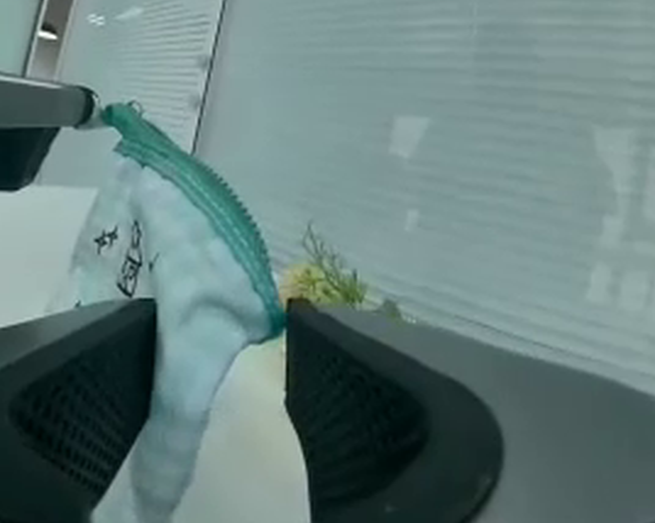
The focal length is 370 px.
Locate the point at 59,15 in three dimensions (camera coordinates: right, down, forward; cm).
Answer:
(-163.3, -142.8, 151.4)

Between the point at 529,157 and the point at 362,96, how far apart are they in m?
0.26

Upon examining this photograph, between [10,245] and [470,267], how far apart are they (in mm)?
641

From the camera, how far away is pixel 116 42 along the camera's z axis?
91.0 cm

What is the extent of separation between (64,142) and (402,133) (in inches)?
51.41

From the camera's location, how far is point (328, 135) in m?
0.60

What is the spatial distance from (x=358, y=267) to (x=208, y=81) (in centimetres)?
50.5

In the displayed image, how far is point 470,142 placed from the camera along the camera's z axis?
0.50m

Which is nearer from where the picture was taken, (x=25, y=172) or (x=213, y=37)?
(x=25, y=172)

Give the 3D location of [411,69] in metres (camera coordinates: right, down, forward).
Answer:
(0.139, -0.274, 0.512)

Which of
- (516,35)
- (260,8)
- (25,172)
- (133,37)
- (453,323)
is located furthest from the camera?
(133,37)

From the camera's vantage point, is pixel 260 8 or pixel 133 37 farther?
pixel 133 37

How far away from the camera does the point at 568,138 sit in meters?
0.44

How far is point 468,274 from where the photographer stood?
0.54 metres

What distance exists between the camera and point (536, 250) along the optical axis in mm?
484

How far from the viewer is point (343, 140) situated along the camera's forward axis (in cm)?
58.9

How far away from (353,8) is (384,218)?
0.35 metres

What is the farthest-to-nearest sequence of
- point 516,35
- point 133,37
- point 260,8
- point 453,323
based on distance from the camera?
point 133,37, point 260,8, point 453,323, point 516,35

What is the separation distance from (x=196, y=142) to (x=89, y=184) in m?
0.58

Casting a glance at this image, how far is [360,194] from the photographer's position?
0.59 m

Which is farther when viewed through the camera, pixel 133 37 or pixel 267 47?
pixel 133 37

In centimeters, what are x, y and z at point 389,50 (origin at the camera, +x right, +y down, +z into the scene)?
(11.3, -31.6, 52.2)

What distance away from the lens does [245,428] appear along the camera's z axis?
30.6 centimetres
